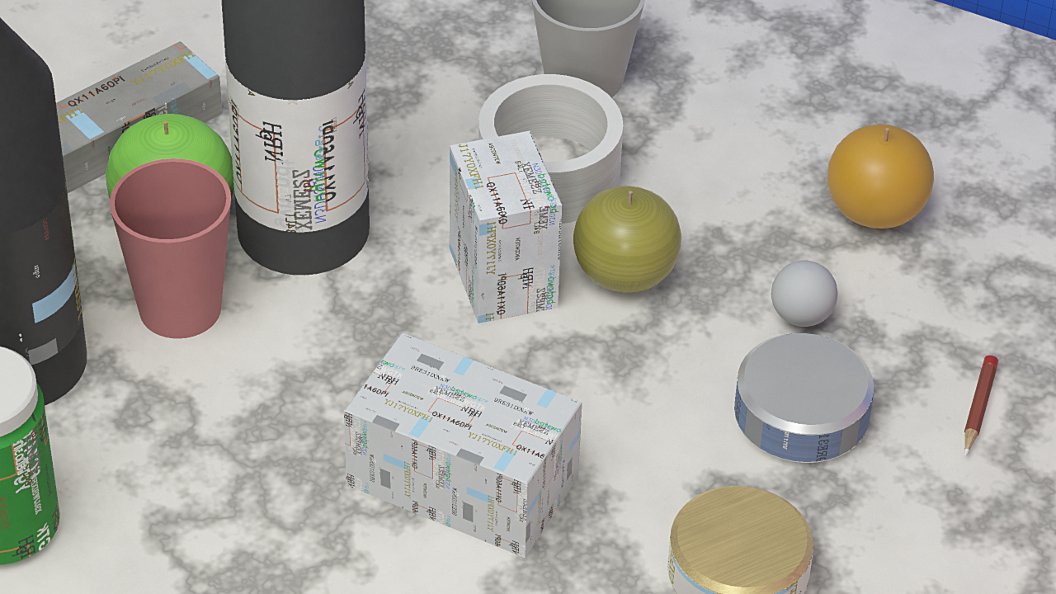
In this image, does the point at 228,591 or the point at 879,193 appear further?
the point at 879,193

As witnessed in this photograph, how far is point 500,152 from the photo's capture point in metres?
1.914

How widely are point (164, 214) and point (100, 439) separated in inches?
6.14

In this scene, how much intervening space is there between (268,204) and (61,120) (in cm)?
18.0

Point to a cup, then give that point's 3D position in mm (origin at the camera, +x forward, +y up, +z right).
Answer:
(174, 242), at (1848, 33, -218)

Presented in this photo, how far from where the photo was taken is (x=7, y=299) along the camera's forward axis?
180.7cm

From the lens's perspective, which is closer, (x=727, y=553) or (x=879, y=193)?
(x=727, y=553)

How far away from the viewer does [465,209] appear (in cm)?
190.8

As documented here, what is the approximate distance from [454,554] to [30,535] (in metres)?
0.253

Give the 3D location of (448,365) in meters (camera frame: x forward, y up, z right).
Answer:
(1.820, -0.041, -0.048)

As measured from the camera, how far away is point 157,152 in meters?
1.936

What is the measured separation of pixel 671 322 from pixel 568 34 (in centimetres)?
22.3

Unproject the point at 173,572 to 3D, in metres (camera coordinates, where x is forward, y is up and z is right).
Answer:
(1.793, -0.165, -0.212)

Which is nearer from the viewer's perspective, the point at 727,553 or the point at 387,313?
the point at 727,553

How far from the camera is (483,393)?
5.919 feet

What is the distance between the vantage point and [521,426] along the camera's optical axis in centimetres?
178.7

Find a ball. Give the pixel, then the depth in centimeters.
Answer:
[804,293], 191.4 centimeters

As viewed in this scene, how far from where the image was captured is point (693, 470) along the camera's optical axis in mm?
1858

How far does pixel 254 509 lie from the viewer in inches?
71.99
